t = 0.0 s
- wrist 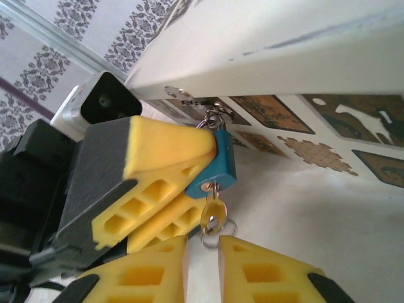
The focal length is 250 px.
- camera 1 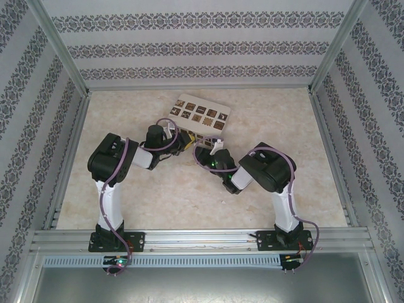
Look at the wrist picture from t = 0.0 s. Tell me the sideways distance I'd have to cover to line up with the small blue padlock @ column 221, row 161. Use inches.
0.3 inches right
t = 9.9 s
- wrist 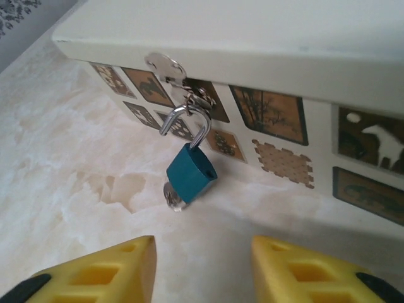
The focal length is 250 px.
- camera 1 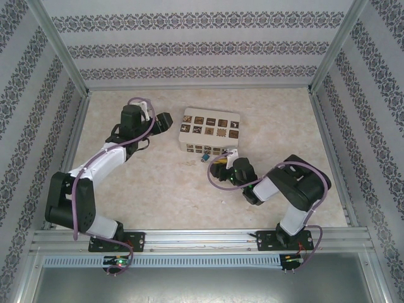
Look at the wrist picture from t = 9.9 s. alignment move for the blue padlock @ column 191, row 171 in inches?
0.2 inches left; 0.4 inches up
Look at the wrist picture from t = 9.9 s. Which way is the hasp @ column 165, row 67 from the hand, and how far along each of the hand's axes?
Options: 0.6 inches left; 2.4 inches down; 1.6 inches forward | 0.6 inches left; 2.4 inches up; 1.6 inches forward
0.6 inches left; 2.4 inches up; 1.6 inches forward
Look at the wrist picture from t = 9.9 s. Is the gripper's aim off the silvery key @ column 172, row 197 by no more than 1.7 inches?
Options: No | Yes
Yes
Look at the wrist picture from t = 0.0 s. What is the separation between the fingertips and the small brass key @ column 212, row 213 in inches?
0.8 inches
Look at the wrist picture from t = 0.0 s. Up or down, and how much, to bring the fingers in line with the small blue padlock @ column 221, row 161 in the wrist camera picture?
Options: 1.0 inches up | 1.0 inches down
1.0 inches up
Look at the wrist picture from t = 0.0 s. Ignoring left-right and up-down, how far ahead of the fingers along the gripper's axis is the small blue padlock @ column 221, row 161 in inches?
0.9 inches
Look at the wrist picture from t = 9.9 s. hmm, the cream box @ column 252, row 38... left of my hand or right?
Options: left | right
right
